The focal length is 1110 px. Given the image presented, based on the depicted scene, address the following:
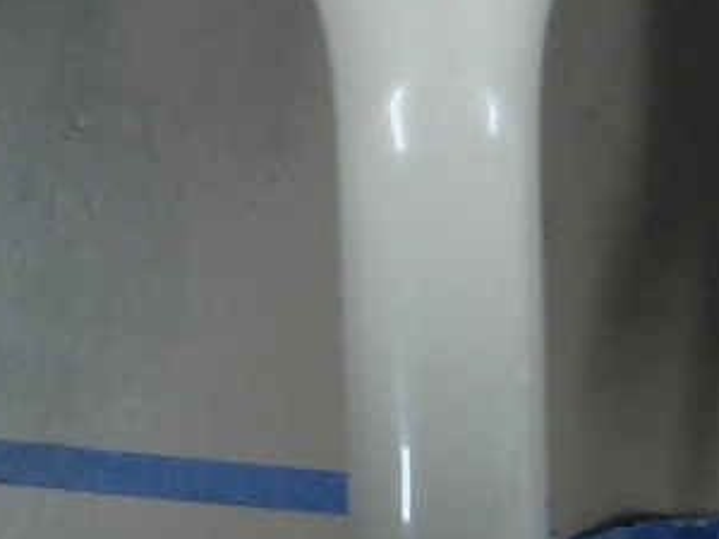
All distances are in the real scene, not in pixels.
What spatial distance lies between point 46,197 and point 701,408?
137 mm

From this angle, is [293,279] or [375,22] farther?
[293,279]

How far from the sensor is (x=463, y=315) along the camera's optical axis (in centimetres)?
12.3

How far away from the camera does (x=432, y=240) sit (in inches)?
4.80

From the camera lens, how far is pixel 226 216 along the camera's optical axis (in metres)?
0.218

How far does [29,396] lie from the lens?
229mm

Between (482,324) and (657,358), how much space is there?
0.111 m

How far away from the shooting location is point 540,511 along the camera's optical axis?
0.129 m

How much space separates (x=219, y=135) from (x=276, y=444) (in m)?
0.065

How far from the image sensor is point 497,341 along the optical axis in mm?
124

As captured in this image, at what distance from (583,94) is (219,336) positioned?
0.281 ft

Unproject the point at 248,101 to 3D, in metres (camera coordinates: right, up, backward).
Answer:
(-0.021, 0.032, -0.212)

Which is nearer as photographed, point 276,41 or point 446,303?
point 446,303

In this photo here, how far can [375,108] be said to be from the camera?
123mm

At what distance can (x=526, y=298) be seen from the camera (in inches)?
4.95

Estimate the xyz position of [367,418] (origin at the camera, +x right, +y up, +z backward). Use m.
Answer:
(0.001, -0.017, -0.126)

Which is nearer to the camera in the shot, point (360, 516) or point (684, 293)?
point (360, 516)

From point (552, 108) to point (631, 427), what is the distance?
0.222ft

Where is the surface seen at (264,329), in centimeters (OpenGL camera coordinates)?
(-1.9, -1.2, -22.4)

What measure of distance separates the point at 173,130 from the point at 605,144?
8.2 centimetres

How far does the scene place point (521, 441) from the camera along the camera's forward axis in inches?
4.94
